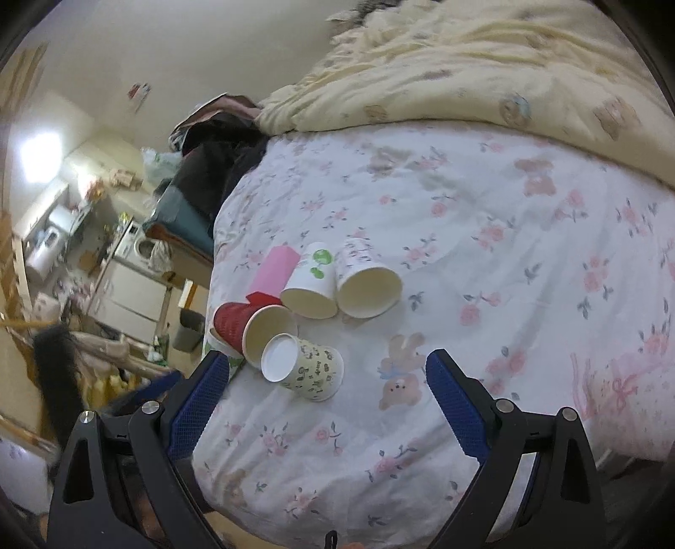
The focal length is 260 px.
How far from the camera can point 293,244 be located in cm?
46.1

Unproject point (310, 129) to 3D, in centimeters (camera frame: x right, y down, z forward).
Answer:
(-4.7, -43.5, 65.1)

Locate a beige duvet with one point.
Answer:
(485, 72)

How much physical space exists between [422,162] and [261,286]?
0.971 ft

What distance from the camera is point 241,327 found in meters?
0.303

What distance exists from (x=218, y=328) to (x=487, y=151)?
17.90 inches

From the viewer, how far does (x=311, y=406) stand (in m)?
0.281

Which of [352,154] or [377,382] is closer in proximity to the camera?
[377,382]

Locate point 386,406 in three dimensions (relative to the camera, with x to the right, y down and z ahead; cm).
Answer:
(5.8, 12.1, 22.6)

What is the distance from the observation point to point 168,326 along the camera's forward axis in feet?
7.150

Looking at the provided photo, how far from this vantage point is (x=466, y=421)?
72mm

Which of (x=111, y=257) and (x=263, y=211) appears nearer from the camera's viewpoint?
(x=263, y=211)

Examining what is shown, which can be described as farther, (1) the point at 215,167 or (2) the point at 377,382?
(1) the point at 215,167

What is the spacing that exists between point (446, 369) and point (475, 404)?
0.024m

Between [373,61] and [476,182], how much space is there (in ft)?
1.881

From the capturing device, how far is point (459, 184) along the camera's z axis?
0.934ft

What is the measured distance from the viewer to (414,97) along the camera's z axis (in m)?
0.340

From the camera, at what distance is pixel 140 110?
3.834 ft
